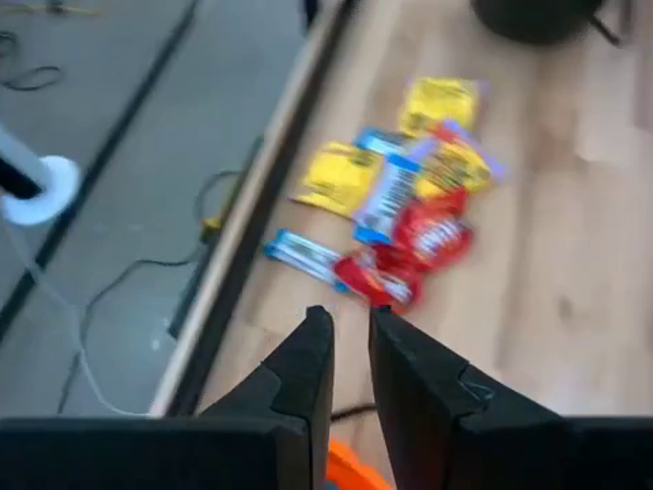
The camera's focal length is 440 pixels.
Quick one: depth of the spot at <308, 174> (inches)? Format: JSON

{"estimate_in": 18.0}

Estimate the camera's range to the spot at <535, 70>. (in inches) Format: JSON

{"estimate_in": 19.0}

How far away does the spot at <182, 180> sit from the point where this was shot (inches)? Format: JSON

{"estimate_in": 60.4}

